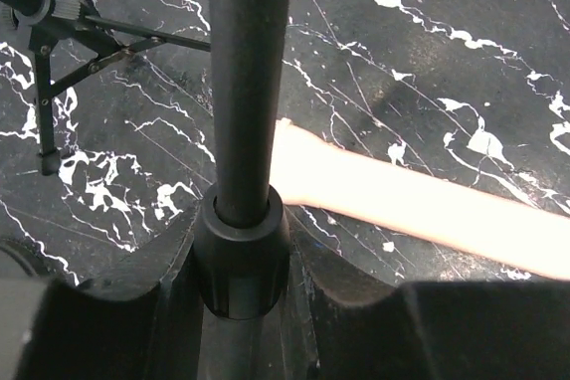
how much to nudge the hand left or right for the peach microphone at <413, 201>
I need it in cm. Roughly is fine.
right: 9 cm
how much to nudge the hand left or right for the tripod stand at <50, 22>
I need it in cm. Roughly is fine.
left: 10 cm
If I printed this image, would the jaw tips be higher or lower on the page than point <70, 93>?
lower
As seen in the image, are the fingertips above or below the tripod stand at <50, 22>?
below
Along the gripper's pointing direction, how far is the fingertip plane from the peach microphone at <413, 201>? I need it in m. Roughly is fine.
0.03 m
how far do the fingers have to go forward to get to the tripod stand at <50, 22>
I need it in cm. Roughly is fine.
10 cm
